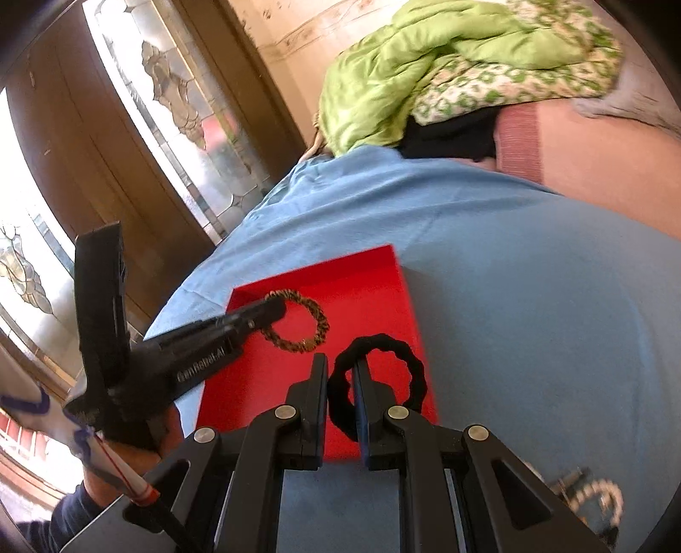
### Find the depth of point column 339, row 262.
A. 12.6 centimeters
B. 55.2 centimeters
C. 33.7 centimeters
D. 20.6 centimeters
C

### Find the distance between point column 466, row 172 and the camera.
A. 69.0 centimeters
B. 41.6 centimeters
B

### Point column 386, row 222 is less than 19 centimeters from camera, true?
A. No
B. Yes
A

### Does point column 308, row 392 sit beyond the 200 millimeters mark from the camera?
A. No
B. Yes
A

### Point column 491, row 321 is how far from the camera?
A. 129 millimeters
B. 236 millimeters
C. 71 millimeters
B

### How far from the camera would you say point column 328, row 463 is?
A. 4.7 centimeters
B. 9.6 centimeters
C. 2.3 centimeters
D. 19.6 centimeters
D

